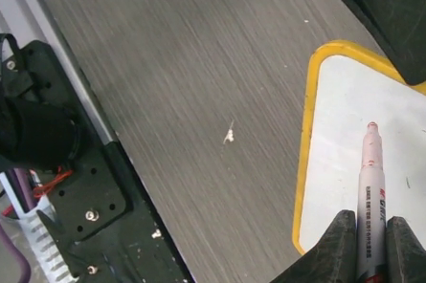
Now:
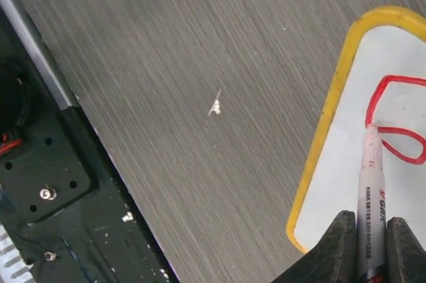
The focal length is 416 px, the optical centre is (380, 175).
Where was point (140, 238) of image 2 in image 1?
[166, 252]
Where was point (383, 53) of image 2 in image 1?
[336, 76]
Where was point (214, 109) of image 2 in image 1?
[228, 137]
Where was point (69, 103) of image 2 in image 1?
[110, 139]
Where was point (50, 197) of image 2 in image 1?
[93, 218]
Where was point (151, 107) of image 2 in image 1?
[176, 139]
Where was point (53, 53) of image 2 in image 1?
[99, 98]
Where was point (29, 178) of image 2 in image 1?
[77, 202]
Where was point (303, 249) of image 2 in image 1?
[304, 251]
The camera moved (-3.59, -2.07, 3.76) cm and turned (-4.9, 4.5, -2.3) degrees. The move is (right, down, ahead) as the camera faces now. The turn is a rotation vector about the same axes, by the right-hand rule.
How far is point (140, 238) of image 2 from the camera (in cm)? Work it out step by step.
Match in image 1: (166, 252)
Lens distortion: small
Corrected for the turn = (166, 252) rotated by (4.9, -4.5, 2.3) degrees = (123, 209)
Parallax in y = 209 - 238 = -29 px
Pixels from centre = 209 - 175 = 34 px
Depth = (focal length * move down - pixels from centre * move ahead) / parallax = (416 * (-2.07) - 34 * 3.76) / (-29) = (-861.12 - 127.84) / (-29) = -988.96 / (-29) = 34.1 cm
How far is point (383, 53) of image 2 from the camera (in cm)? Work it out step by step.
Match in image 1: (336, 76)
Lens distortion: small
Corrected for the turn = (336, 76) rotated by (4.9, -4.5, 2.3) degrees = (306, 34)
Parallax in x = 306 - 383 = -77 px
Pixels from centre = 306 - 380 = -74 px
Depth = (focal length * move right - pixels from centre * move ahead) / parallax = (416 * (-3.59) - (-74) * 3.76) / (-77) = (-1493.44 - (-278.24)) / (-77) = -1215.2 / (-77) = 15.8 cm
